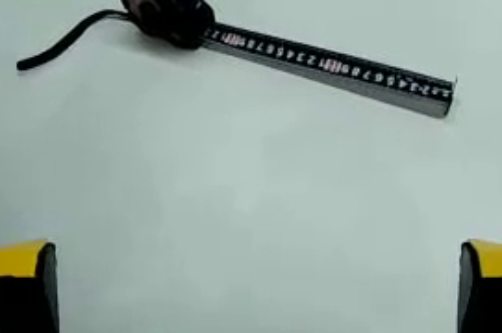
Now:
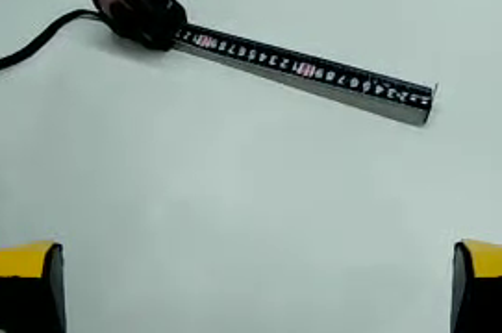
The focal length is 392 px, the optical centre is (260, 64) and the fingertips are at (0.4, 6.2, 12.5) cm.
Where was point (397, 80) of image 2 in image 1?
[419, 75]
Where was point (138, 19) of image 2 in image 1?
[166, 19]
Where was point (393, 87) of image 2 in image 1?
[416, 82]
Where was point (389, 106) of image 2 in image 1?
[412, 99]
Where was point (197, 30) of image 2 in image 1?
[225, 29]
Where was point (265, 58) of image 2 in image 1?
[293, 55]
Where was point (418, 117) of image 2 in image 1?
[440, 109]
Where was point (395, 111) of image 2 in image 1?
[417, 104]
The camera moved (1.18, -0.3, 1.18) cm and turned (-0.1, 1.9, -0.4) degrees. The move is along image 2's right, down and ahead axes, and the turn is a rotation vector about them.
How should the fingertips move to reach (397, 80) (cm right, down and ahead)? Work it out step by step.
Match in image 1: (419, 75)
Lens distortion: small
With the camera's turn undone = (419, 75) rotated by (0.1, -1.9, 0.4) degrees = (404, 75)
Shift in x = 404 - 397 = 7 px, too small to triangulate
Depth by eye ≈ 28.7 cm
Right of the camera ≈ 10.4 cm
Down from the camera ≈ 1.2 cm
Offset = (right, down, depth) - fingertips = (10.4, 1.2, 28.7) - (0.4, 6.2, 12.5) = (10.0, -5.0, 16.2) cm
Between the fingers? no
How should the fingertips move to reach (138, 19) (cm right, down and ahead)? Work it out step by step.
Match in image 1: (166, 19)
Lens distortion: too large to triangulate
Depth by eye ≈ 33.9 cm
Right of the camera ≈ -11.0 cm
Down from the camera ≈ -4.1 cm
Offset = (right, down, depth) - fingertips = (-11.0, -4.1, 33.9) - (0.4, 6.2, 12.5) = (-11.4, -10.3, 21.4) cm
Between the fingers? no
